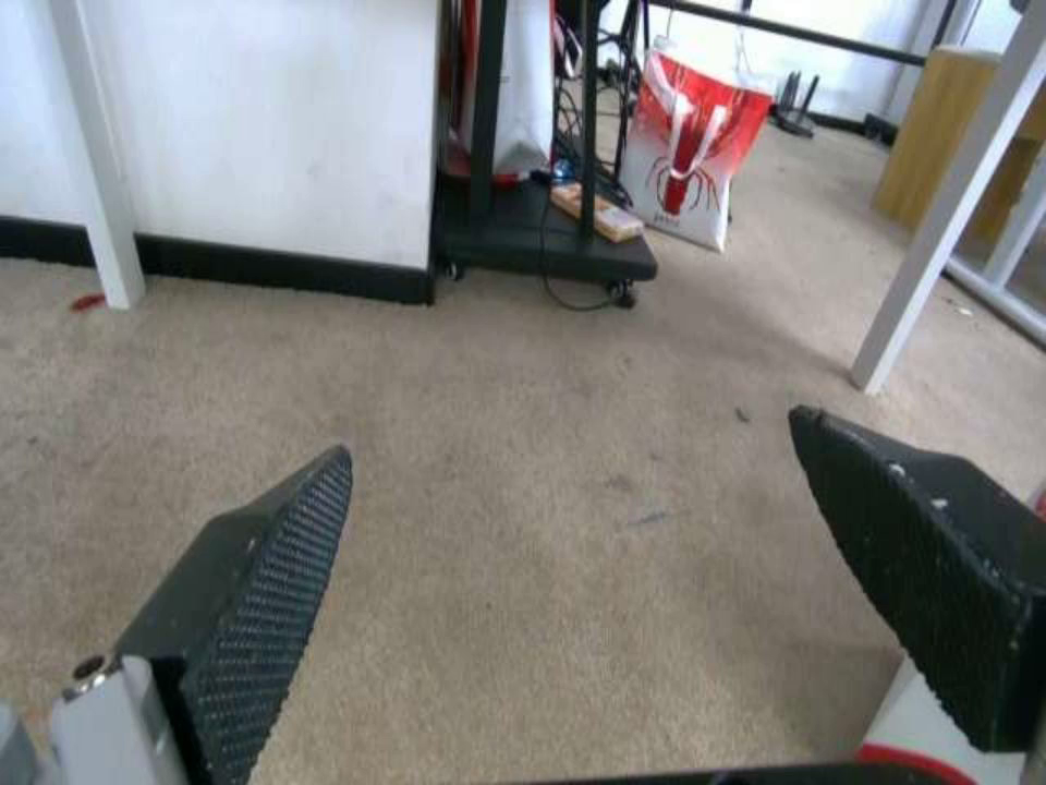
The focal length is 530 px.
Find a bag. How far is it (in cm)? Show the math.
Location: (695, 127)
Opposite edges: (632, 125), (741, 160)
Size in the image = sqrt((741 - 632)^2 + (160 - 125)^2) = 114 px
Real size: about 25.2 cm
Distance from the camera = focal length * real size / size in the image = 530 * 25.2 / 114 = 117.2 cm
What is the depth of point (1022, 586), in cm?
6.7
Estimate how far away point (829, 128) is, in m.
2.872
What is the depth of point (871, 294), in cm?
127.3
